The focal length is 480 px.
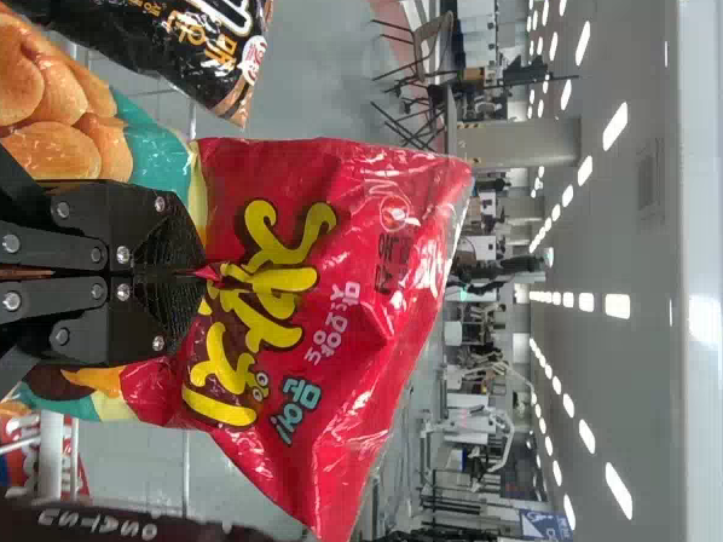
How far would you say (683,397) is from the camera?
0.196m

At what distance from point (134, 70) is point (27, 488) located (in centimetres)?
21.3

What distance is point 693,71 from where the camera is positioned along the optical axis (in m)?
0.198

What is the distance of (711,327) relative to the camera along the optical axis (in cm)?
19.2

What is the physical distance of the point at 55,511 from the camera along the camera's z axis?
0.723 ft

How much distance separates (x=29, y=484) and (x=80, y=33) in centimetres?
21.9

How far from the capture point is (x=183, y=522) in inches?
9.10

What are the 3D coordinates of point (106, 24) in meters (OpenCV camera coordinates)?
(-0.115, -0.112, 0.214)

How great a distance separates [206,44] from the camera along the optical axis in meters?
0.231

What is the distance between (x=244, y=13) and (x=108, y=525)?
0.841 ft

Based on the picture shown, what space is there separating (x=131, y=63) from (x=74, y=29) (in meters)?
0.026

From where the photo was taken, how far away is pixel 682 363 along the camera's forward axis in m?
0.198

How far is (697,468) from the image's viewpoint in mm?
192

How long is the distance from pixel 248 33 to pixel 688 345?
252mm

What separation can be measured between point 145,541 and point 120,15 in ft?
0.785

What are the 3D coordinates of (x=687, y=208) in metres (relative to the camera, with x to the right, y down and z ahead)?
(0.136, -0.026, 0.197)

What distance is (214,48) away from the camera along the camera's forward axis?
0.769ft

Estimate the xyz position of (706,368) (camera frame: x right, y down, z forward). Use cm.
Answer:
(14.2, 4.0, 19.3)
